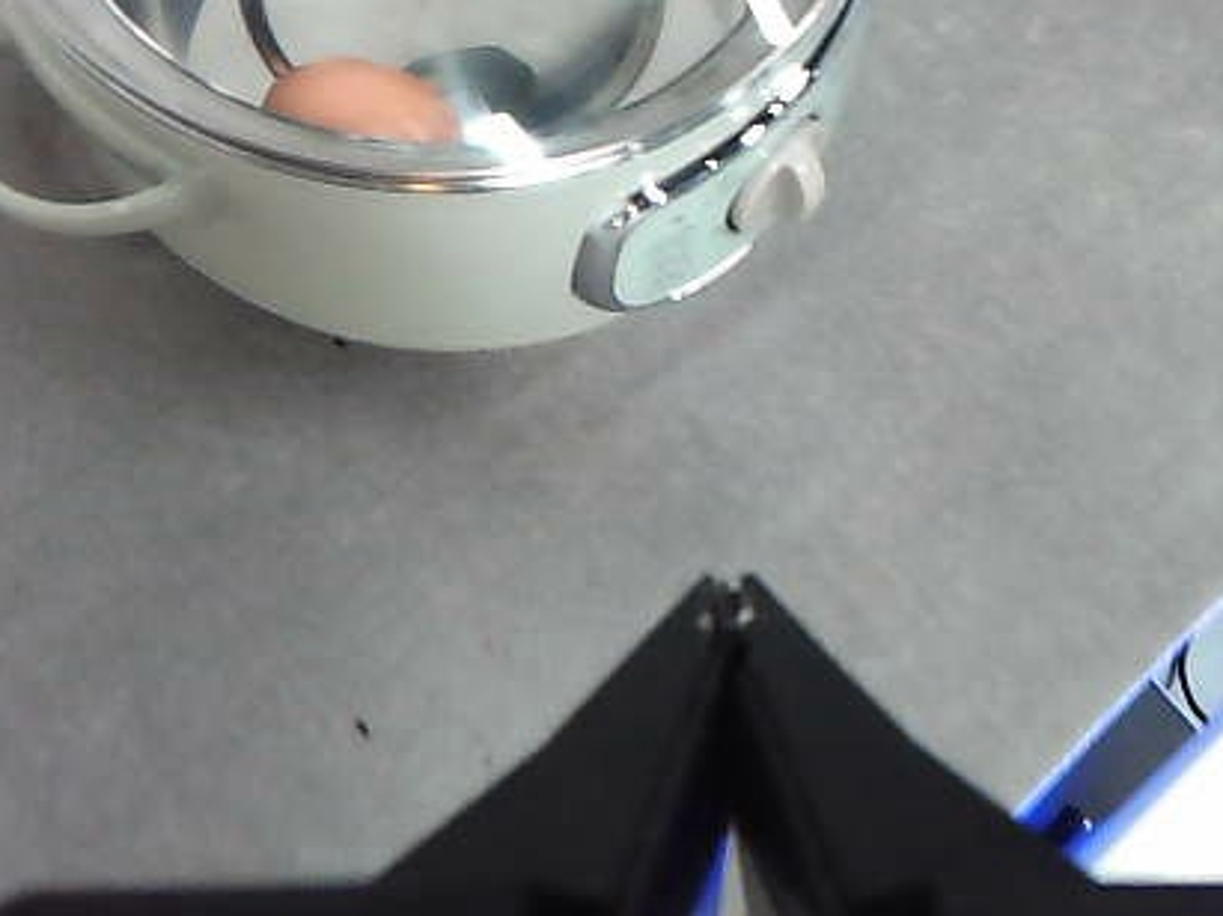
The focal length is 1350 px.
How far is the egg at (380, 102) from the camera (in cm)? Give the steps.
Actual size ~ 4.8 cm
Opposite edges: (282, 80), (456, 120)
Size in the image = sqrt((456 - 282)**2 + (120 - 80)**2) = 179 px
Depth = focal length * actual size / size in the image = 1350 * 4.8 / 179 = 36.2 cm
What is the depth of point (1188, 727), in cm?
45.3
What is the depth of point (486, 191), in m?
0.320
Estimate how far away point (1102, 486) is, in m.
0.460
